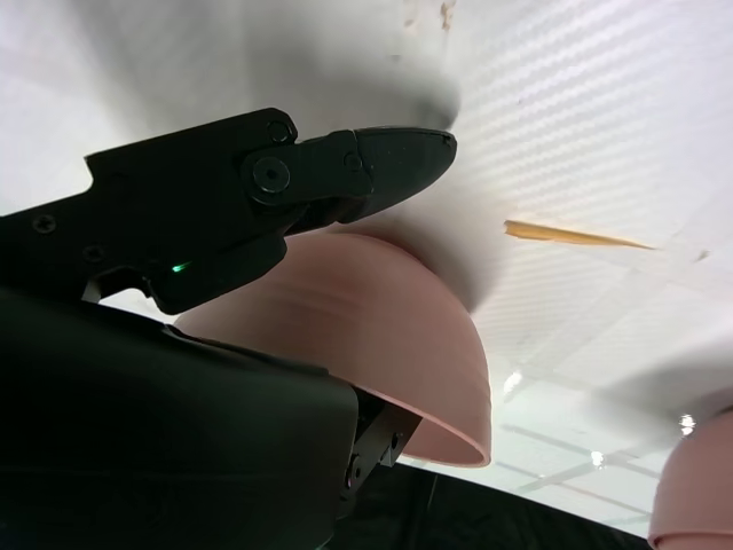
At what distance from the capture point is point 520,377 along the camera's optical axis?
23.7 centimetres

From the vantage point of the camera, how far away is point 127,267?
0.074m

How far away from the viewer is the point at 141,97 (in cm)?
14.6

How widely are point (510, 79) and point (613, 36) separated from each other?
2.3 cm

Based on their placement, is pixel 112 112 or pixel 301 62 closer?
pixel 301 62

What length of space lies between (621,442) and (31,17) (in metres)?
0.341

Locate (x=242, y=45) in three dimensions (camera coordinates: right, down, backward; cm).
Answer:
(-3.4, -6.2, -12.0)

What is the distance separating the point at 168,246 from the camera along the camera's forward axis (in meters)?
0.077

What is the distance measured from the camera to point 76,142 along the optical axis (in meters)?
0.175

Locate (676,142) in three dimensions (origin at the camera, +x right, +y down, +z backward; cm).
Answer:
(7.5, -3.3, -10.9)

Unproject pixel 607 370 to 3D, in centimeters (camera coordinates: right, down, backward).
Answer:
(11.0, 4.3, -20.8)

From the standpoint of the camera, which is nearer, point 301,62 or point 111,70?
point 301,62

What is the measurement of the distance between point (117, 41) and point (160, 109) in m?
0.023

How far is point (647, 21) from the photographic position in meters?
0.090

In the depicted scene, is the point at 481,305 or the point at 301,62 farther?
the point at 481,305

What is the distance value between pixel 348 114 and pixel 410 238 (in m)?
0.052

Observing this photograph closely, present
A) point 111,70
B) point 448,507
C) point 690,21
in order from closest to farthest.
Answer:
point 690,21 → point 111,70 → point 448,507

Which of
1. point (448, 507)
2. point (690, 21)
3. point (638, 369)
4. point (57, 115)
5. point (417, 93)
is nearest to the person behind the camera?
point (690, 21)

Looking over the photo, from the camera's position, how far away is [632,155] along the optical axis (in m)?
0.115

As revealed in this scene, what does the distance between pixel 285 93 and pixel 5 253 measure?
86 millimetres

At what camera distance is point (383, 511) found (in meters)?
0.742

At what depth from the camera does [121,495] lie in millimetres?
59
